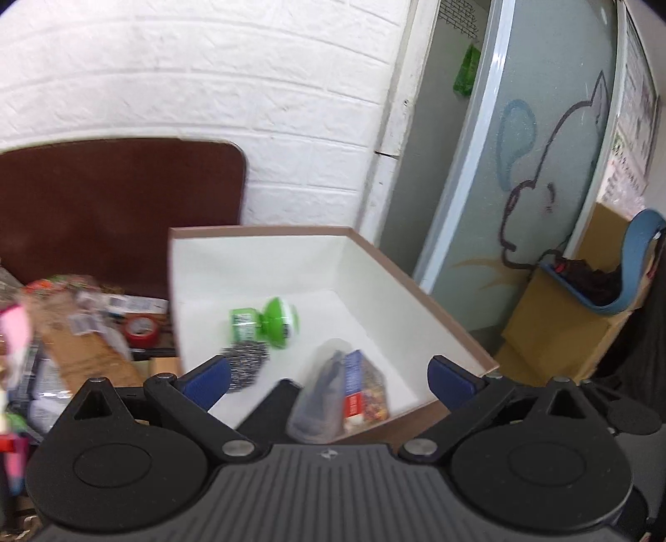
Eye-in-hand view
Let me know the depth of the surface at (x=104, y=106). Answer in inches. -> 10.4 inches.
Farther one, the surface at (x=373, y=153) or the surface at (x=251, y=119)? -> The surface at (x=373, y=153).
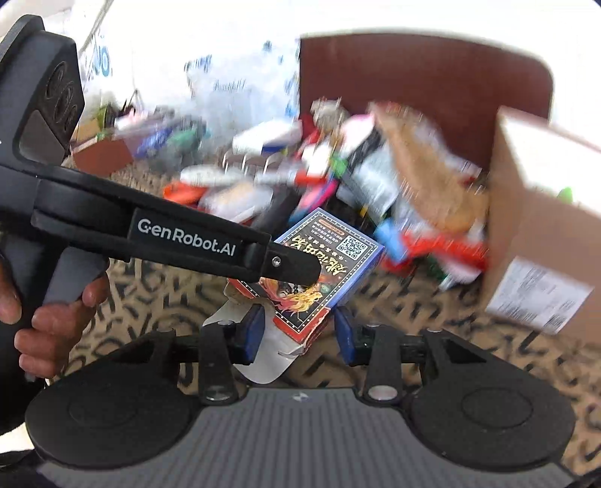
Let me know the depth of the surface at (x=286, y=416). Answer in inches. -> 2.0 inches.
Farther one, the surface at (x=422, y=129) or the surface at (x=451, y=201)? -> The surface at (x=422, y=129).
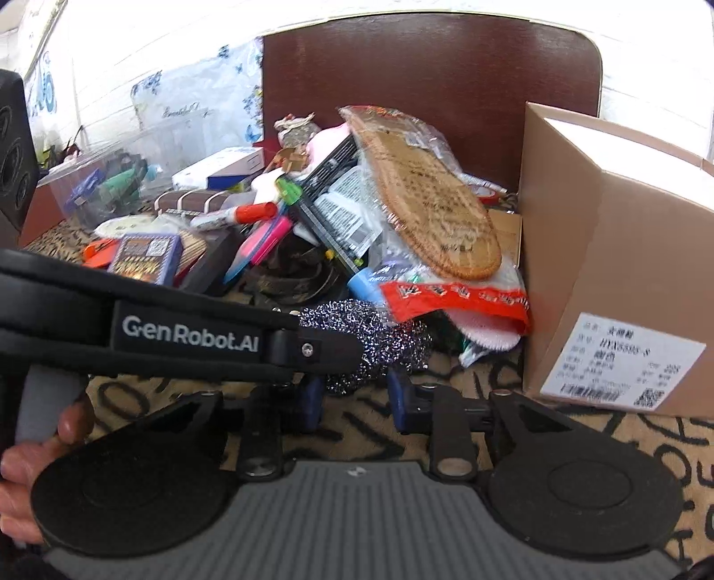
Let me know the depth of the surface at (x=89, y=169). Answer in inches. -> 13.5 inches.
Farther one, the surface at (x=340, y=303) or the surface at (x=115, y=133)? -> The surface at (x=115, y=133).
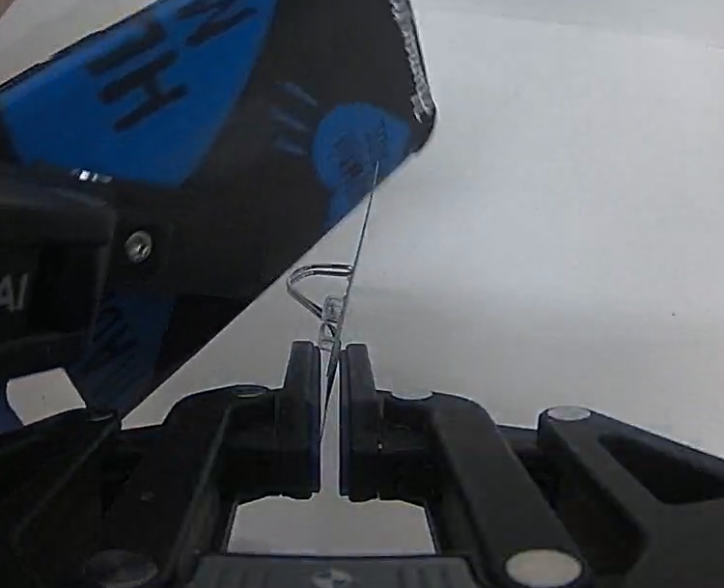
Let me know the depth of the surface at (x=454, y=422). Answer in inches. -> 3.6 inches.
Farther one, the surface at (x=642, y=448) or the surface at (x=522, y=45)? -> The surface at (x=522, y=45).
